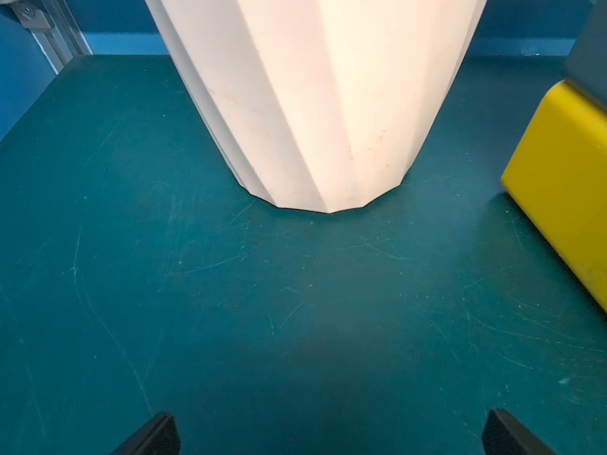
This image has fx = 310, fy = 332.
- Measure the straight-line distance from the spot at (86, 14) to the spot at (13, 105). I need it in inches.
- 4.6 inches
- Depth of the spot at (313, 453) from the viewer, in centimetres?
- 13.7 centimetres
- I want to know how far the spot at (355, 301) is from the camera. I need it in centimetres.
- 17.4 centimetres
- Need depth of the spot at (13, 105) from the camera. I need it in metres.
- 0.313 metres
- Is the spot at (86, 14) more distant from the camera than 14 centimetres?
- Yes
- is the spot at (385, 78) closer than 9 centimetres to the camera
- No
